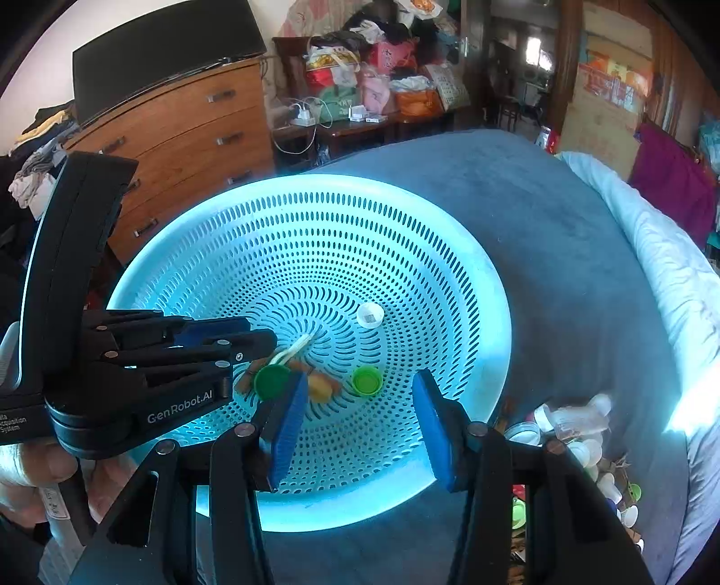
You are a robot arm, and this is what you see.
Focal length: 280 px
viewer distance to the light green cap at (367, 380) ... 25.4 cm
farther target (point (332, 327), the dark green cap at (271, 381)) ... point (332, 327)
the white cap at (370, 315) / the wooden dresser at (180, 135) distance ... 97.6 cm
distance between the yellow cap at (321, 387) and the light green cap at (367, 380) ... 4.4 cm
